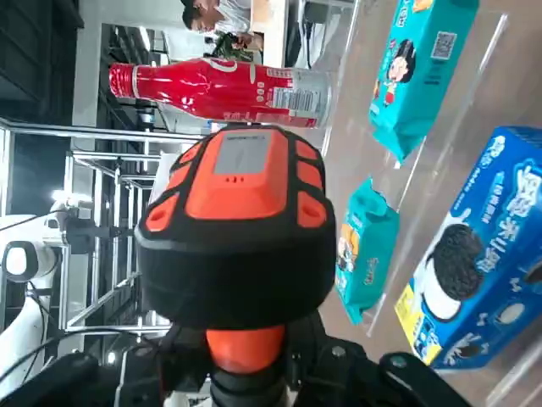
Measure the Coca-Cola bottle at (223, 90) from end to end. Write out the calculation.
Real size ~ 18.6 cm
Edges: (109, 76), (330, 104)
Size in the image = sqrt((330 - 109)**2 + (104 - 76)**2) = 223 px
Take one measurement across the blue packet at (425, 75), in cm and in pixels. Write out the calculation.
Real size ~ 5.0 cm
Edges: (383, 59), (448, 84)
Size in the image = sqrt((448 - 383)**2 + (84 - 59)**2) = 70 px
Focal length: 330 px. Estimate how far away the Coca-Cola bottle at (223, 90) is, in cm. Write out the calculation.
Distance from the camera = focal length * real size / size in the image = 330 * 18.6 / 223 = 27.5 cm
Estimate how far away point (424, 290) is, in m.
0.254
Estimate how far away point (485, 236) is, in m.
0.199
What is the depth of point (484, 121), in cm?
29.4
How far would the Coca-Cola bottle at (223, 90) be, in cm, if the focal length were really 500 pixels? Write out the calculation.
Distance from the camera = focal length * real size / size in the image = 500 * 18.6 / 223 = 41.7 cm
